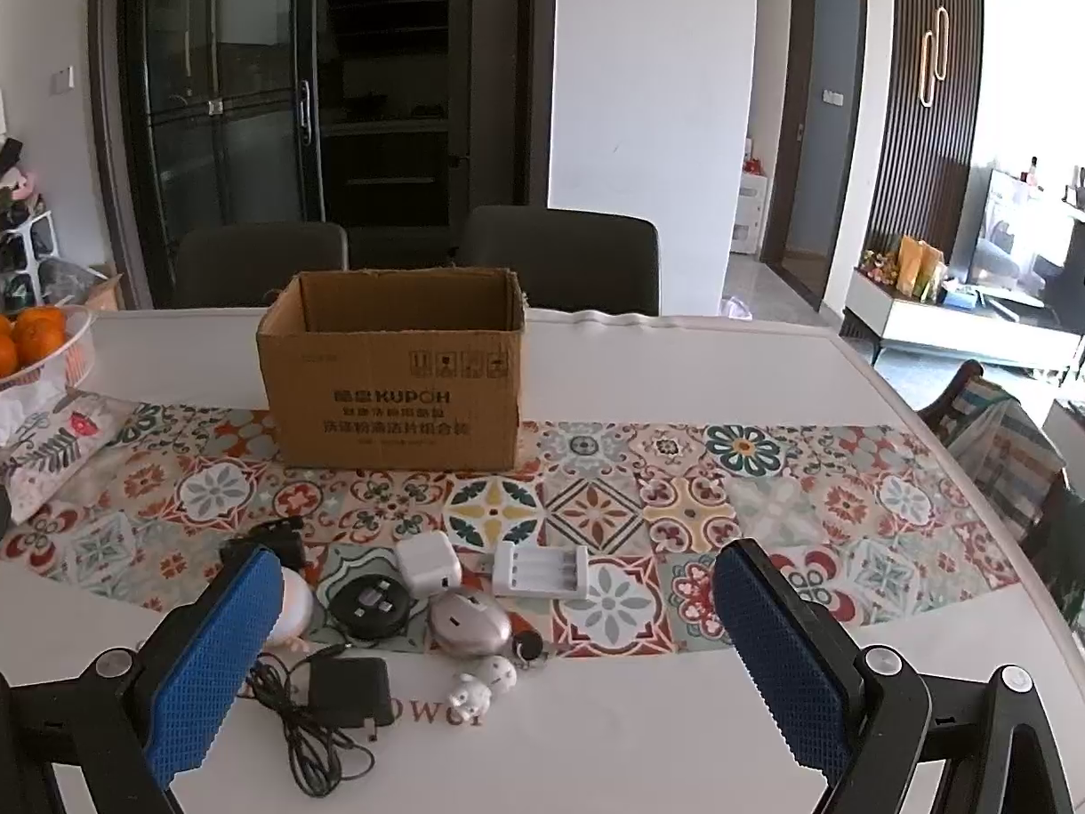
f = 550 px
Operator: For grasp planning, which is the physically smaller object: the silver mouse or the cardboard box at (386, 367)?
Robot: silver mouse
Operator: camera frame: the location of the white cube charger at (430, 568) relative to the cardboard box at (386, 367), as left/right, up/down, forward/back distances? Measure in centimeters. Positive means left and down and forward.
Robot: [-4.3, +14.9, -6.3]
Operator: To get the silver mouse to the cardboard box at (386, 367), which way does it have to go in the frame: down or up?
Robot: up
